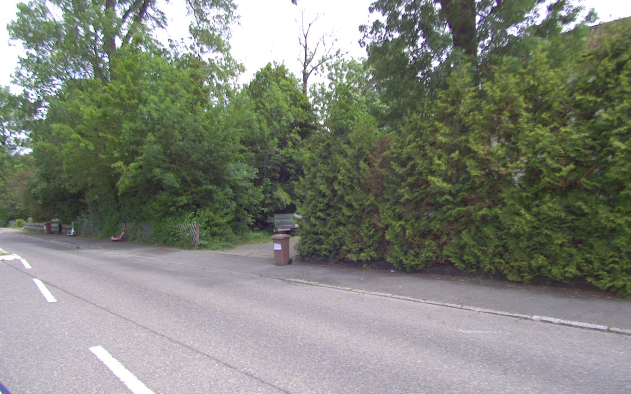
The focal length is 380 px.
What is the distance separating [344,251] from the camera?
10.7 metres

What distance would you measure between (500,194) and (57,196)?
1153 inches

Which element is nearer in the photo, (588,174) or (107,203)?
(588,174)

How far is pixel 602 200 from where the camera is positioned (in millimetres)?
7092

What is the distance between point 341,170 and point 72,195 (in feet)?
80.8

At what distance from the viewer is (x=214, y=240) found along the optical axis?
1750cm

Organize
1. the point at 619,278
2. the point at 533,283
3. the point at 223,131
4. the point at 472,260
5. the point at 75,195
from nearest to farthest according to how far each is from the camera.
the point at 619,278 < the point at 533,283 < the point at 472,260 < the point at 223,131 < the point at 75,195

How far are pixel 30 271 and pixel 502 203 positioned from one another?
38.1ft

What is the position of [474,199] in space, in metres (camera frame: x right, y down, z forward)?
(3.61, 0.05, 8.73)

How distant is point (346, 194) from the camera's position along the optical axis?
1088 centimetres

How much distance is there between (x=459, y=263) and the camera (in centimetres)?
872

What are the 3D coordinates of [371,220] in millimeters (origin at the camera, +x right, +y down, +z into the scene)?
(1535, 621, 10350)

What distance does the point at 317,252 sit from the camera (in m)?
11.4

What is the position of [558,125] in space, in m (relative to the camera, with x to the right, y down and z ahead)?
(4.75, -1.37, 7.64)

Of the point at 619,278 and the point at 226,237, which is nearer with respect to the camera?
the point at 619,278

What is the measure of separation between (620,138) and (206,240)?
14.8m

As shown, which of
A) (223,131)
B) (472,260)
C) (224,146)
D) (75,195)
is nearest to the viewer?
(472,260)

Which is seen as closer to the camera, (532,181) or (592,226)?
(592,226)

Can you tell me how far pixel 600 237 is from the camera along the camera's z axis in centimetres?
720

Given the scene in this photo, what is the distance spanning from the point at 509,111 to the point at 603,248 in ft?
10.3

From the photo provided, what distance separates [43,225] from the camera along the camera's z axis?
29.5 meters

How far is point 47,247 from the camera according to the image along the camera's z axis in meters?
18.8

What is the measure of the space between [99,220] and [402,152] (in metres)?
21.8
